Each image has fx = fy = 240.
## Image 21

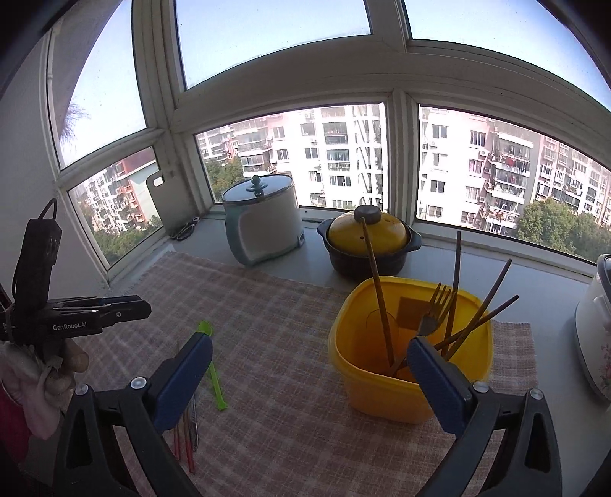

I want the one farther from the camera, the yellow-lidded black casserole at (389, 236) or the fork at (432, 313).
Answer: yellow-lidded black casserole
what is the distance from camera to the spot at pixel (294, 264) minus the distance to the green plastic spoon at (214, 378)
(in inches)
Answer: 7.8
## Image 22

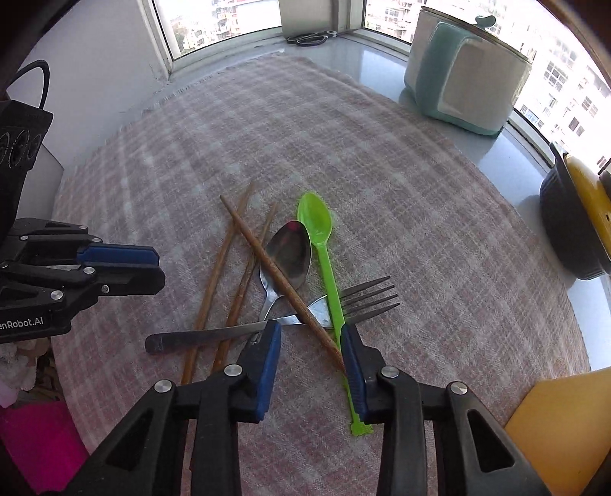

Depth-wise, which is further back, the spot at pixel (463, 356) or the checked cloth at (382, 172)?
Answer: checked cloth at (382, 172)
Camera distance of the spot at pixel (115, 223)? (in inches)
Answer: 7.3
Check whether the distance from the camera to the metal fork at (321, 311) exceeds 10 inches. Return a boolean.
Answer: false
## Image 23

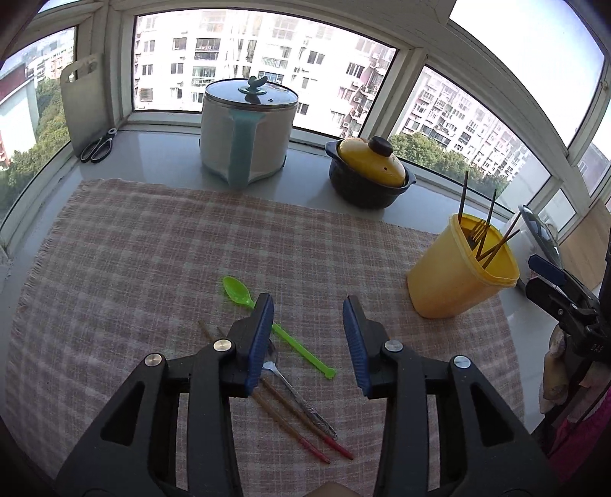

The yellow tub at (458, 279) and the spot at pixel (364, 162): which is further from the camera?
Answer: spot at pixel (364, 162)
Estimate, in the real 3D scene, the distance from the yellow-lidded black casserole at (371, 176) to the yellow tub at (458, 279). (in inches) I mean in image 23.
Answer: 9.0
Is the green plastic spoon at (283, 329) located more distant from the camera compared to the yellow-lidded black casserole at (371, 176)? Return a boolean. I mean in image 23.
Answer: false
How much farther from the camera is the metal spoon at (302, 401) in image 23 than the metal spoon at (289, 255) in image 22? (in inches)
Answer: 2.2
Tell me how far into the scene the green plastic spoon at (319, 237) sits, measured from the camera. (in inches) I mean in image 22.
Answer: 6.5
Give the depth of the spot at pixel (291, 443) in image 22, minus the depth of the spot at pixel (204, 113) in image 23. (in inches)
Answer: -7.8
